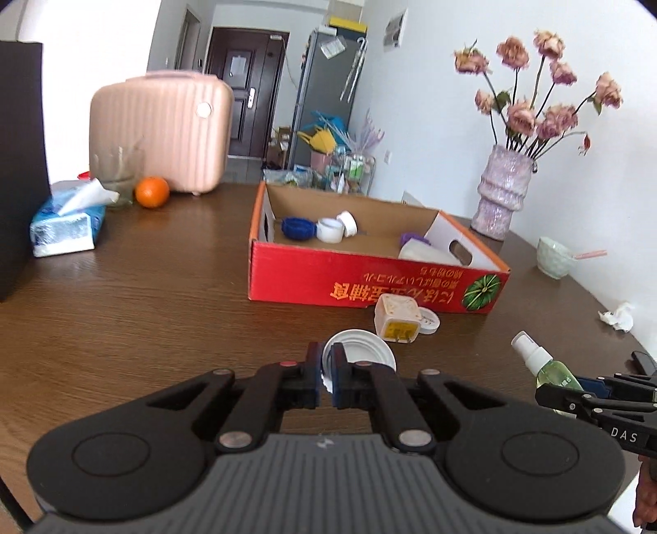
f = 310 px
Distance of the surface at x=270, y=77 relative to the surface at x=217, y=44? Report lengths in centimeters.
104.0 cm
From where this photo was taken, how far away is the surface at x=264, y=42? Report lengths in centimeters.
355.7 cm
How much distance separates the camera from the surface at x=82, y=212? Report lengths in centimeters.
30.8 cm
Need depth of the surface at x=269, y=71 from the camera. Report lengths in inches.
151.2 in
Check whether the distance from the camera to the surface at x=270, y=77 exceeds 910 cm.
nope
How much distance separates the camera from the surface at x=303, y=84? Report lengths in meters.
2.625 m
